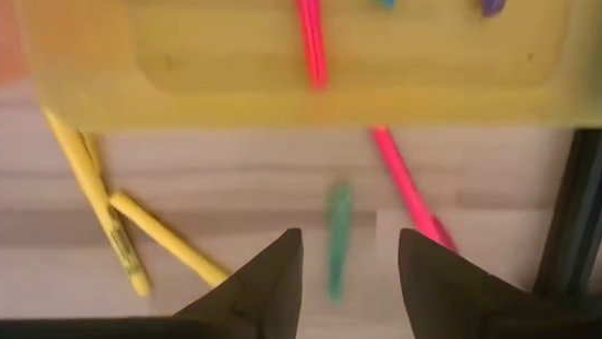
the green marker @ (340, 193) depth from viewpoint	22 cm
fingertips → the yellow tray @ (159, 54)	16 cm
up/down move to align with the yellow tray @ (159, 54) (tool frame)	5 cm up
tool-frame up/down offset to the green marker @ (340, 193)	3 cm down
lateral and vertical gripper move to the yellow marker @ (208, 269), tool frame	8 cm left / 8 cm down
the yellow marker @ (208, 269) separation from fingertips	15 cm
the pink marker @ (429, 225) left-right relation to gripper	right
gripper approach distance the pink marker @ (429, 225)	11 cm
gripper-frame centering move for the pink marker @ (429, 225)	6 cm right / 5 cm down
